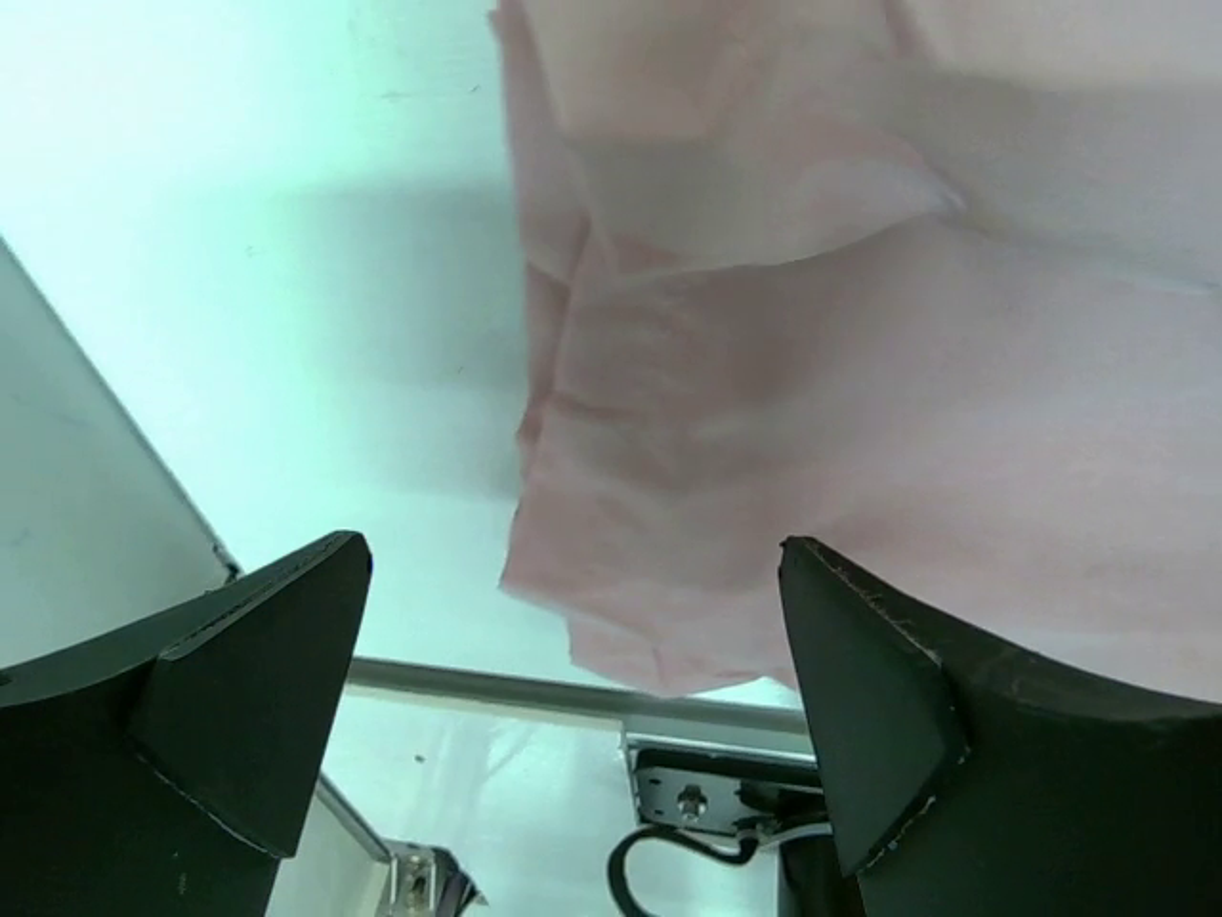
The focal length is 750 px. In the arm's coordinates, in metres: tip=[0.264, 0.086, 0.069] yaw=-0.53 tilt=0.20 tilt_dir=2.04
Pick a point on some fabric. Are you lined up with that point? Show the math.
Fabric: pixel (875, 258)
Going straight down, the gripper lands at: (619, 364)
Error right in the picture ≈ 0.055 m
Error up in the picture ≈ 0.035 m
Picture right, in the arm's axes = (cos(yaw), sin(yaw)) = (cos(-0.53), sin(-0.53)) = (0.863, -0.506)
Picture up, in the arm's axes = (-sin(yaw), cos(yaw)) = (0.506, 0.863)
Move = error right × picture right + error up × picture up = 0.055 × (0.863, -0.506) + 0.035 × (0.506, 0.863) = (0.065, 0.002) m
New position = tip + move = (0.264, 0.086) + (0.065, 0.002) = (0.329, 0.088) m
Distance to move = √(0.065² + 0.002²) = 0.065 m
Lined up (within 0.02 m)? 0.065 ≥ 0.02, so no
